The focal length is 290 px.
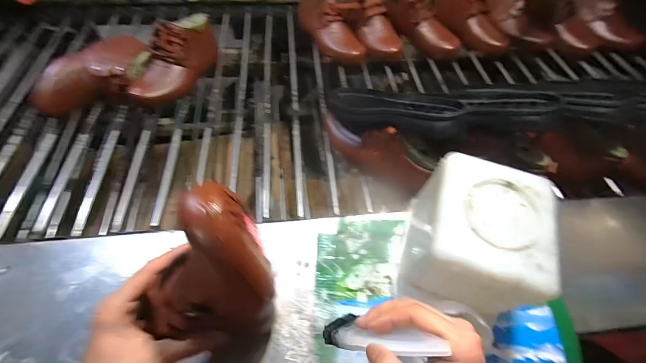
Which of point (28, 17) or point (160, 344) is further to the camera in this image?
point (28, 17)

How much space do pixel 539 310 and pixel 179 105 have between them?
32.56 inches

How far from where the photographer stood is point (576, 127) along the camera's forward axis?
572 millimetres

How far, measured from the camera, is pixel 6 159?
24.31 inches

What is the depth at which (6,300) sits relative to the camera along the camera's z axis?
0.433 m

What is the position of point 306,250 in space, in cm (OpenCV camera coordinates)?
(-2.6, 11.0, 46.4)

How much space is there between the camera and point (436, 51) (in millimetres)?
831

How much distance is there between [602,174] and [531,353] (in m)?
0.445

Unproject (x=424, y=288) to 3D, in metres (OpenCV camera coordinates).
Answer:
(0.137, 0.145, 0.394)

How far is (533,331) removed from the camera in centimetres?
41.5

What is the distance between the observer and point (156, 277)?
292 mm

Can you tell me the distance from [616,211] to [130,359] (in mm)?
1189

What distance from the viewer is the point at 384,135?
518mm

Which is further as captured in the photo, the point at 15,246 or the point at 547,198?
the point at 15,246

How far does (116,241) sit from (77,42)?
0.785m

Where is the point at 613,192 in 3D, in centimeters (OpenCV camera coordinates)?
(61.0, 2.4, 61.3)

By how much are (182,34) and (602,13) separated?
1.245 m

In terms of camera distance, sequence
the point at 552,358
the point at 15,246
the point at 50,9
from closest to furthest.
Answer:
the point at 552,358, the point at 15,246, the point at 50,9

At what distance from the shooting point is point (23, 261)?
461mm

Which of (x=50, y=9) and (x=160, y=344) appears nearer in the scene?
(x=160, y=344)

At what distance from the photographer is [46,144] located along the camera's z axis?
0.616 meters

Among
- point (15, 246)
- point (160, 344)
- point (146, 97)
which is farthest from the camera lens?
point (146, 97)

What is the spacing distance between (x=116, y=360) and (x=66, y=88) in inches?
24.73
